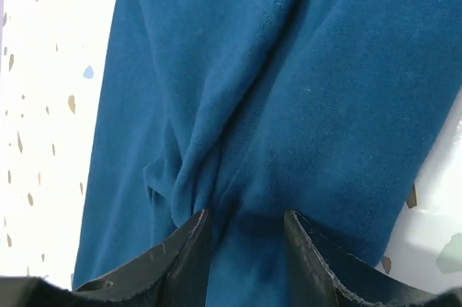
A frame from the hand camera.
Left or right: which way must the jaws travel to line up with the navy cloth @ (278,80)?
right
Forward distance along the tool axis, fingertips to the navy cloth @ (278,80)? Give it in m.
0.041 meters
